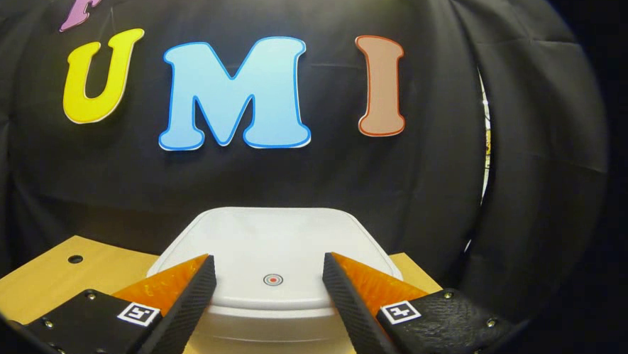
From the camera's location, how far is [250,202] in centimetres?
50.5

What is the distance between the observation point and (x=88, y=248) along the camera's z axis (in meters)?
0.396

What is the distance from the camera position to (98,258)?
37.9 centimetres

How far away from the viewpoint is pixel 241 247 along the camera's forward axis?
195 mm

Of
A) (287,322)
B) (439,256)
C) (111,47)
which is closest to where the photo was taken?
(287,322)

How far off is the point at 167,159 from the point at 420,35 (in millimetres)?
806

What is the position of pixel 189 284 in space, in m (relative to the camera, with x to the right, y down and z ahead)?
(-0.063, 0.068, 0.096)

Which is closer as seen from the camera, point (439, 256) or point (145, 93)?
point (145, 93)

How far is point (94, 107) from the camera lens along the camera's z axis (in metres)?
0.335

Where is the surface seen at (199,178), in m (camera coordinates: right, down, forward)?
(-0.257, 0.008, 0.461)

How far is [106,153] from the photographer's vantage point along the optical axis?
0.390 m

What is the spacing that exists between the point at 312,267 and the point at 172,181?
0.433 metres

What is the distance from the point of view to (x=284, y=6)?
413 millimetres

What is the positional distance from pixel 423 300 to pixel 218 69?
1.742ft

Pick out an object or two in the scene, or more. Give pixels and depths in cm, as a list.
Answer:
- small round button [272,281]: 15.0 cm

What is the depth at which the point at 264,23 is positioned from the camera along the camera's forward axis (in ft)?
1.355

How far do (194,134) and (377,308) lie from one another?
47.9 centimetres

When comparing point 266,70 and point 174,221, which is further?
point 174,221
